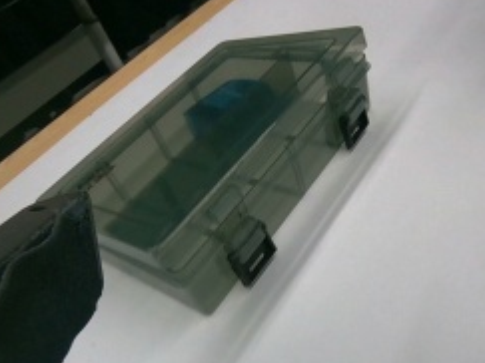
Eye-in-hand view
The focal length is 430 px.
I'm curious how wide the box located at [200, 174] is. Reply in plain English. Maybe 19.7 centimeters.
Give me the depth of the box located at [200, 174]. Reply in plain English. That's 28.5 centimeters.
